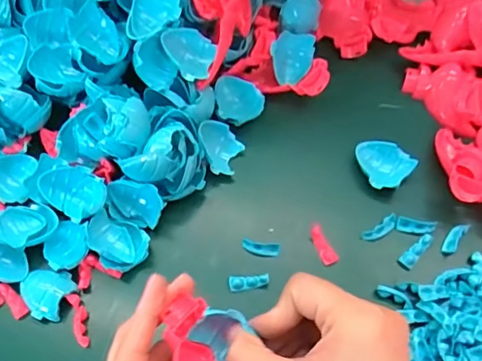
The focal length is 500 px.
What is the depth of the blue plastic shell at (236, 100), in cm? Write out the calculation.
Opposite edges: (238, 77), (238, 126)
Physical span ≈ 4.1 cm
Span in the image = 126 - 77 = 49 px
Distance = focal length · physical span / span in the image = 500 · 4.1 / 49 = 41.8 cm
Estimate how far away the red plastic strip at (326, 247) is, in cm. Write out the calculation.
Opposite edges: (312, 224), (335, 263)
Physical span ≈ 3.4 cm
Span in the image = √((335 - 312)² + (263 - 224)²) = 45 px
Distance = focal length · physical span / span in the image = 500 · 3.4 / 45 = 37.8 cm
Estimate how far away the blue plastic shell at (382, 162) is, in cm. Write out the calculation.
Opposite edges: (356, 161), (418, 161)
Physical span ≈ 4.9 cm
Span in the image = 418 - 356 = 62 px
Distance = focal length · physical span / span in the image = 500 · 4.9 / 62 = 39.5 cm
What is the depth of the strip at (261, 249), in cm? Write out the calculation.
Opposite edges: (241, 245), (279, 251)
Physical span ≈ 2.9 cm
Span in the image = √((279 - 241)² + (251 - 245)²) = 38 px
Distance = focal length · physical span / span in the image = 500 · 2.9 / 38 = 38.2 cm
